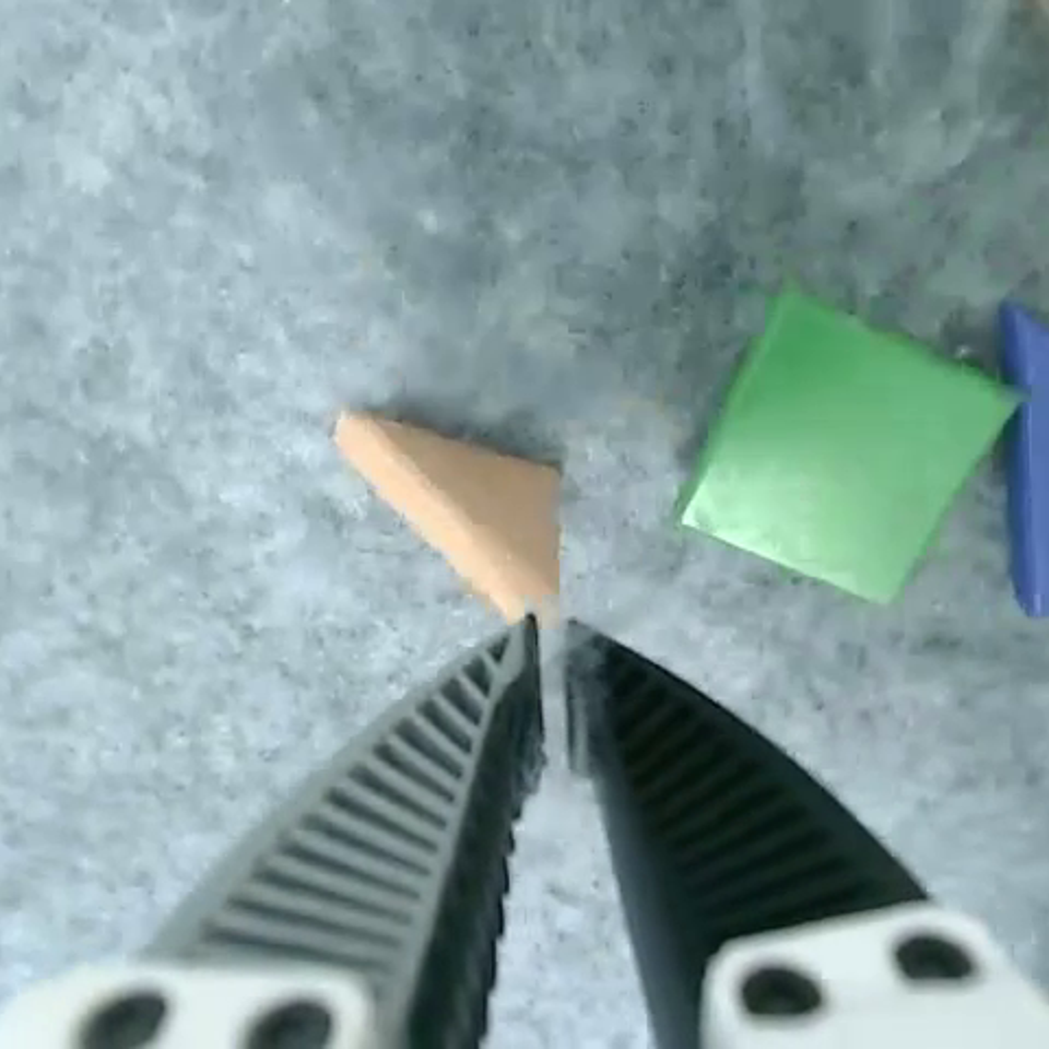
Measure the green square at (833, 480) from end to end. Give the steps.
Real size: about 3.7 cm
Endpoints: (793, 567), (901, 337)
Size in the image = sqrt((901 - 793)^2 + (567 - 337)^2) = 254 px
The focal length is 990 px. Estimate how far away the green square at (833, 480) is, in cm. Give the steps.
Depth = focal length * real size / size in the image = 990 * 3.7 / 254 = 14.4 cm
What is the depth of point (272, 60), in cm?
13.6
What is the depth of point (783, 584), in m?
0.164
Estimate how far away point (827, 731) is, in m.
0.176
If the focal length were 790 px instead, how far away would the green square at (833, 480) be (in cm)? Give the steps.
Depth = focal length * real size / size in the image = 790 * 3.7 / 254 = 11.5 cm
